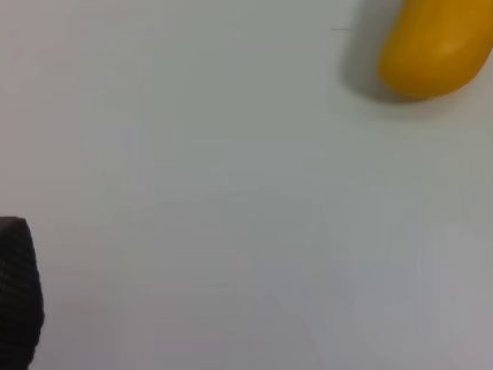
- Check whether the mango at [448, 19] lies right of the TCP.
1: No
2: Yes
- 2
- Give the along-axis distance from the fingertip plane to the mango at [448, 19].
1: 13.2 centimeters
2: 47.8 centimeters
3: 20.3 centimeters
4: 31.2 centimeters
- 3
